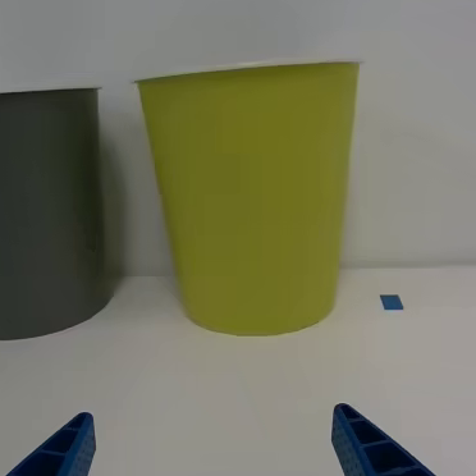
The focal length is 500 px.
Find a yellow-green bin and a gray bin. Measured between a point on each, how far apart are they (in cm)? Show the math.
Yellow-green bin: pixel (253, 190), depth ~ 41.3 cm
Gray bin: pixel (14, 213), depth ~ 44.5 cm
Gap in the image plane ~ 21.1 cm
Depth gap = 44.5 - 41.3 = 3.2 cm
Distance = sqrt(gap in the image plane**2 + depth gap**2) = sqrt(21.1**2 + 3.2**2) = 21.3 cm
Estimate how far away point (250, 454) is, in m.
0.314
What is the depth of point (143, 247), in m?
0.645
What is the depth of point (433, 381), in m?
0.376
